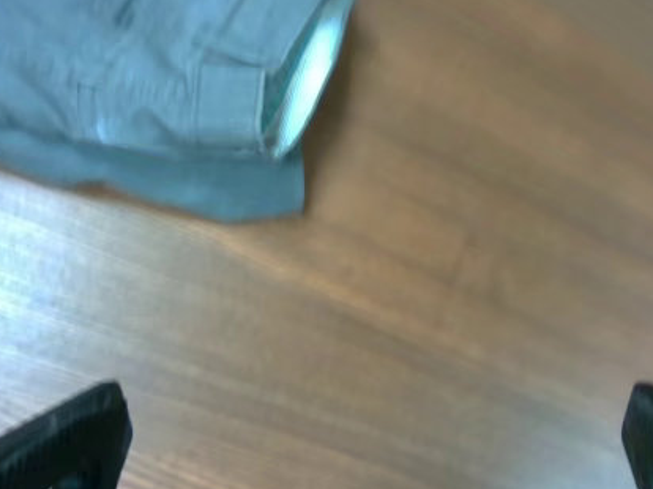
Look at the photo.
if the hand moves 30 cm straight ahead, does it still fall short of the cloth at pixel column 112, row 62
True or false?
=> false
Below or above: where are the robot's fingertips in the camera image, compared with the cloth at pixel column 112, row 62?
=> below
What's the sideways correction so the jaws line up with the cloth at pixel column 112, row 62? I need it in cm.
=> 15.0 cm to the left
